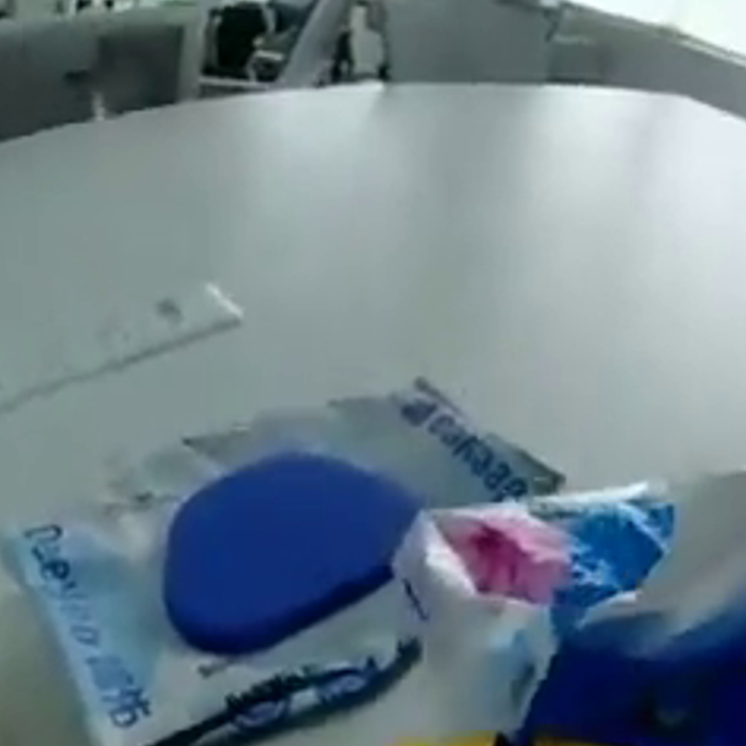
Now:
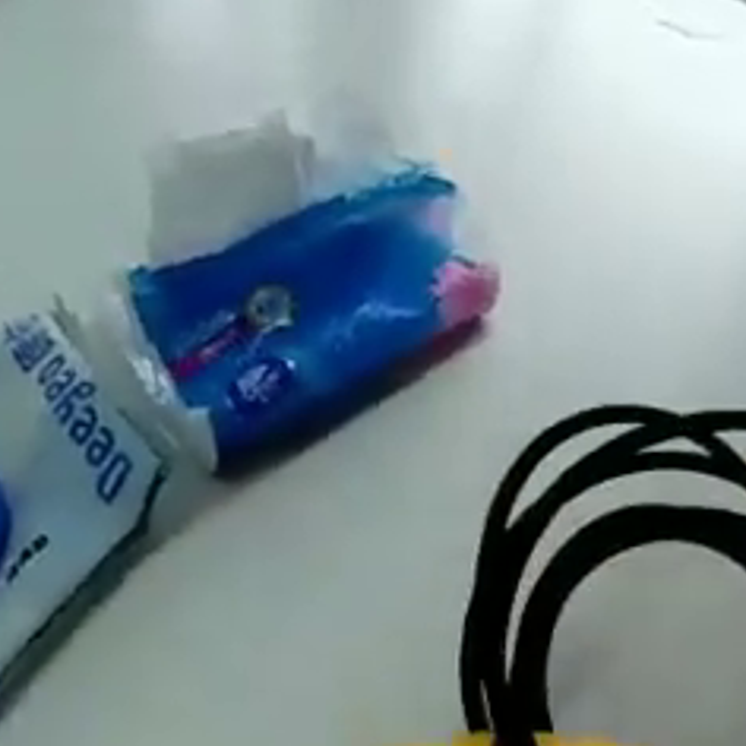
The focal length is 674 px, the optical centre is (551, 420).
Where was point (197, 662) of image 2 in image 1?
hidden
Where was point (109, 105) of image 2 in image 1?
[372, 233]
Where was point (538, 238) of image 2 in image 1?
[739, 363]
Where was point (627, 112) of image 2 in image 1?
out of view
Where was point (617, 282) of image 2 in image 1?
out of view
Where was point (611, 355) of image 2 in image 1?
out of view
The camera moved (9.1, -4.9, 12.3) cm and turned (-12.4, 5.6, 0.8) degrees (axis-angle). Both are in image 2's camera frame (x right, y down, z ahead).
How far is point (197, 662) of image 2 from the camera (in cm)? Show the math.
Same point in image 1: hidden, so can't triangulate
Depth: about 16.6 cm
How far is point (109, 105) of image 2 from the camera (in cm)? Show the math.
Same point in image 1: (372, 233)
Lens distortion: too large to triangulate
Depth: about 33.0 cm
